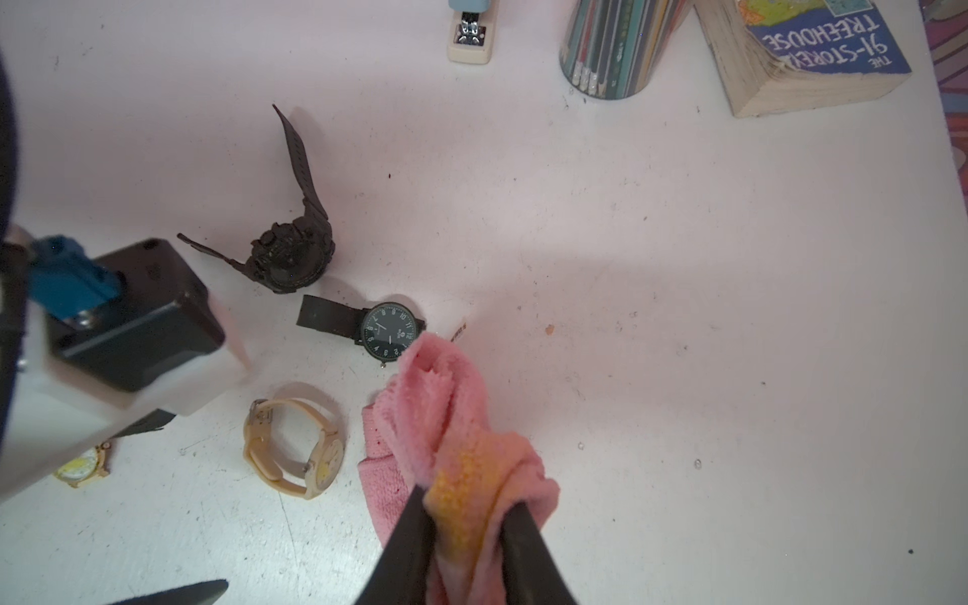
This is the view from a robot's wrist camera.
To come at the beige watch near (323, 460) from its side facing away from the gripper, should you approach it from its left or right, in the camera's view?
left
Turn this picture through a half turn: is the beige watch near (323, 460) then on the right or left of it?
right
